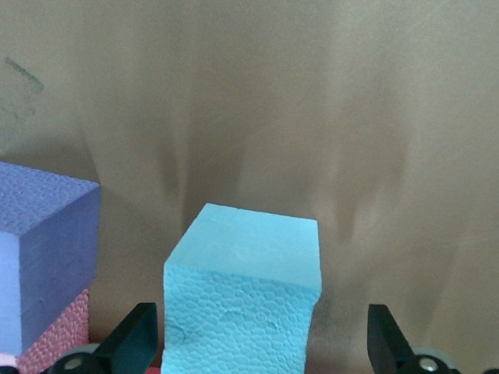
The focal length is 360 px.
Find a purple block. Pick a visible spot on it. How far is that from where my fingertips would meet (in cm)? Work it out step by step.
Where the fingertips would meet: at (262, 324), depth: about 16.4 cm
Purple block: at (43, 213), depth: about 14.9 cm
Forward = object depth - fingertip depth = 14.9 - 16.4 = -1.5 cm
Right of the fingertips: about -9.1 cm
Down from the fingertips: about -5.2 cm
Distance = sqrt(forward^2 + right^2 + down^2) = sqrt((-1.5)^2 + (-9.1)^2 + (-5.2)^2) = 10.6 cm
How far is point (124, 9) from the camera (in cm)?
15.8
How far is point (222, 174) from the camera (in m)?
0.18
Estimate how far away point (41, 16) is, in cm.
16.0
